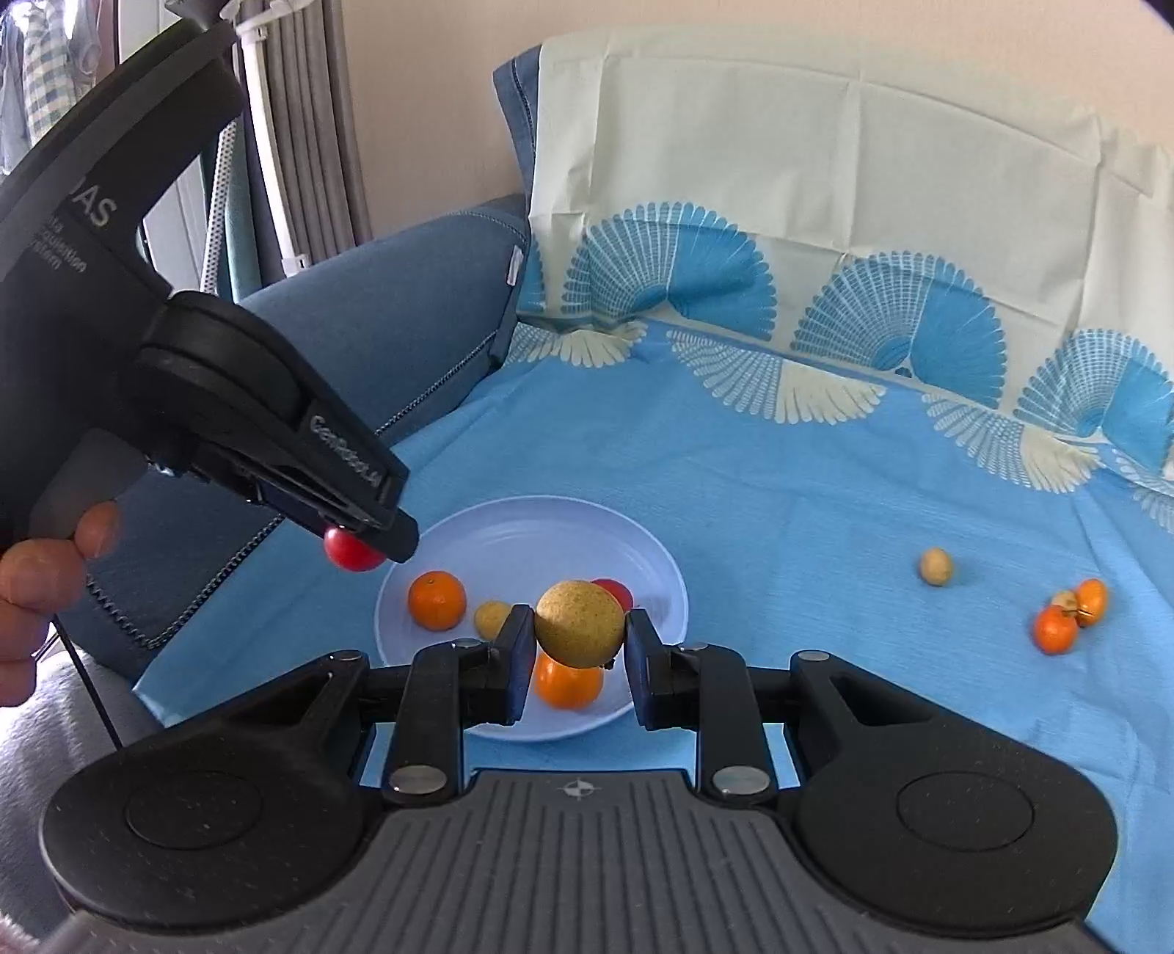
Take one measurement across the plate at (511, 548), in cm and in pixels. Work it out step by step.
True size: about 19.3 cm
Opposite edges: (381, 586), (676, 564)
Apparent size = sqrt((676 - 381)^2 + (586 - 564)^2) = 296 px
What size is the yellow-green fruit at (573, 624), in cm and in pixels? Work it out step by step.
True size: about 2.1 cm
Opposite edges: (535, 624), (624, 624)
Apparent size = 624 - 535 = 89 px
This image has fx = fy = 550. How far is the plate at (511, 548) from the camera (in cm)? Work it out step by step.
Distance = focal length * true size / apparent size = 550 * 19.3 / 296 = 35.9 cm
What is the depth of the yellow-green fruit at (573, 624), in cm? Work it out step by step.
Distance = focal length * true size / apparent size = 550 * 2.1 / 89 = 13.0 cm
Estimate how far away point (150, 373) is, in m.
0.088
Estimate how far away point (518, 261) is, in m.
0.635
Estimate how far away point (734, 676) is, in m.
0.087
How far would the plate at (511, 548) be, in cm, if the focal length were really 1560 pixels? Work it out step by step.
Distance = focal length * true size / apparent size = 1560 * 19.3 / 296 = 101.7 cm
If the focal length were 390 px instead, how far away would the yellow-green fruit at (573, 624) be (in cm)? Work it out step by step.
Distance = focal length * true size / apparent size = 390 * 2.1 / 89 = 9.2 cm
